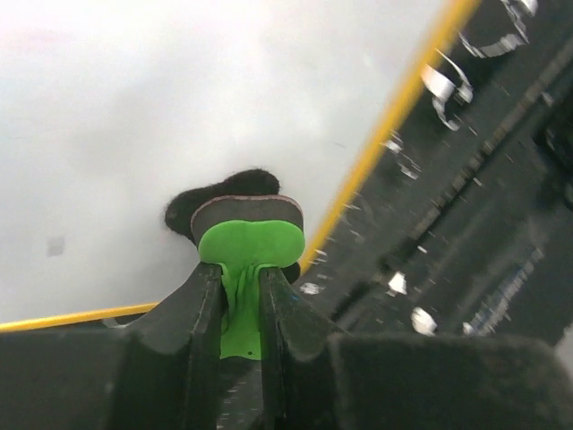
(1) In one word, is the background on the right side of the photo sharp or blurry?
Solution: Blurry
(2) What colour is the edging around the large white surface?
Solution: The edging is yellow.
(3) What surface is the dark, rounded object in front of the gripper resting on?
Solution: It is resting on the white board with the yellow edge.
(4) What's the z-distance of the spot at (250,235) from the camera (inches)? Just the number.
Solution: 4.8
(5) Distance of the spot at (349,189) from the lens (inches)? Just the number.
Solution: 8.4
